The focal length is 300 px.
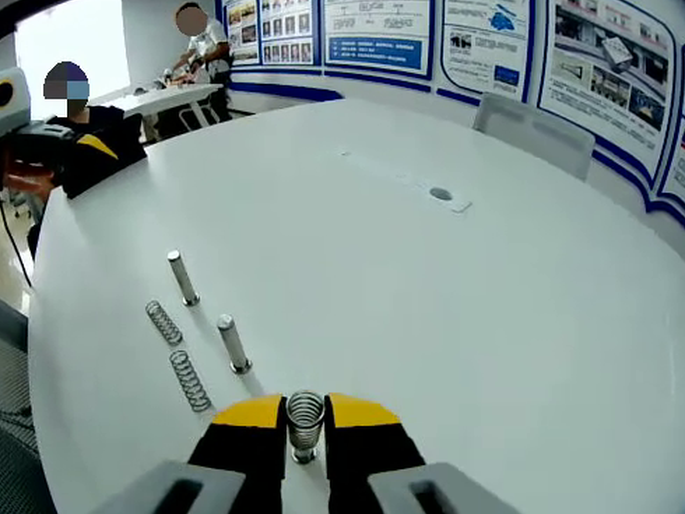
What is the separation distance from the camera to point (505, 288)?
0.969 ft

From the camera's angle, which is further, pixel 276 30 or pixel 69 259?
pixel 276 30

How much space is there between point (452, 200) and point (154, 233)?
0.443m

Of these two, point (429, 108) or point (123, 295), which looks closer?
point (123, 295)

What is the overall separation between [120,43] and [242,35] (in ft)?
5.975

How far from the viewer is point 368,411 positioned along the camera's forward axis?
0.293ft

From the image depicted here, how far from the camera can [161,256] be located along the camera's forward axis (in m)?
0.304

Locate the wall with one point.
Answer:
(414, 11)

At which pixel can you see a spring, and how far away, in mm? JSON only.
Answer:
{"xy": [305, 421], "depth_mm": 103}

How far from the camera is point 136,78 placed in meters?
2.911

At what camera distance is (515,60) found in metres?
1.375

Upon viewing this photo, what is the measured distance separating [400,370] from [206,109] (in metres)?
2.572

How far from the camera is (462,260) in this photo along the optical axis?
0.328 meters

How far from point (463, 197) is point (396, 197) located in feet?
0.398

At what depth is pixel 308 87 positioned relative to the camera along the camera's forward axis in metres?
2.857

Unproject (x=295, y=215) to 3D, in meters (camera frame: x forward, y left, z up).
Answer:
(0.380, 0.061, 0.054)

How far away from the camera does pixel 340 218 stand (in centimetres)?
38.0

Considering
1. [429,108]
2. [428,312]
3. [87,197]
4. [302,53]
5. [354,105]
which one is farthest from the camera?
[302,53]

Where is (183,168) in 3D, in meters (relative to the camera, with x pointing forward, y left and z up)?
(0.510, 0.313, 0.180)
